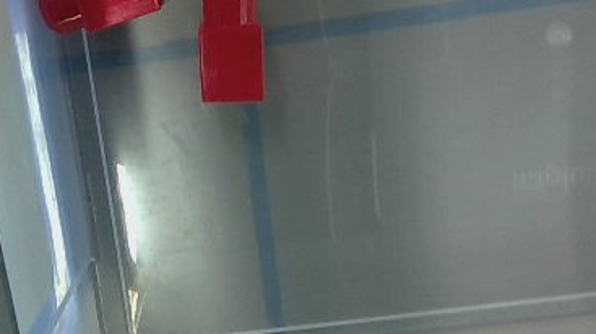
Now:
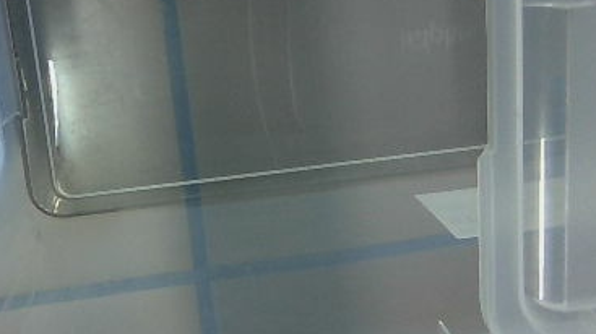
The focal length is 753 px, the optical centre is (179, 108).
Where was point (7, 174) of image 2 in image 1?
[81, 327]
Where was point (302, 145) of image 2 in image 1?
[400, 291]
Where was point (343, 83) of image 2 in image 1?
[446, 226]
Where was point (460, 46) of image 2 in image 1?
[579, 186]
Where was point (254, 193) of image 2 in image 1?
out of view
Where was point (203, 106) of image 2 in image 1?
[291, 250]
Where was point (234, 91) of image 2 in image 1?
[324, 235]
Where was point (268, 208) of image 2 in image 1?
out of view
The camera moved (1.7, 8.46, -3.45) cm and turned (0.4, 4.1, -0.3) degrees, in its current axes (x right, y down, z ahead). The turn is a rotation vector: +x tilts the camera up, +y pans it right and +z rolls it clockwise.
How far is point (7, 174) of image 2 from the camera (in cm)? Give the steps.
Same point in image 1: (81, 327)
Lens distortion: small
Without the rotation = (81, 327) rotated by (-0.4, -4.1, 0.3) degrees = (24, 335)
Shift in y = 335 - 174 = 161 px
Pixels from centre = 335 - 108 = 227 px
Depth = (focal length × move down - pixels from centre × move ahead) / shift = (753 × 8.46 - 227 × (-3.45)) / 161 = (6370.38 - (-783.15)) / 161 = 7153.53 / 161 = 44.4 cm
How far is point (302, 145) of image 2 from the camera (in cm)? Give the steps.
Same point in image 1: (400, 291)
Lens distortion: small
Without the rotation = (400, 291) rotated by (-0.4, -4.1, 0.3) degrees = (342, 294)
Shift in y = 294 - 145 = 149 px
Pixels from centre = 294 - 108 = 186 px
Depth = (focal length × move down - pixels from centre × move ahead) / shift = (753 × 8.46 - 186 × (-3.45)) / 149 = (6370.38 - (-641.7)) / 149 = 7012.08 / 149 = 47.1 cm
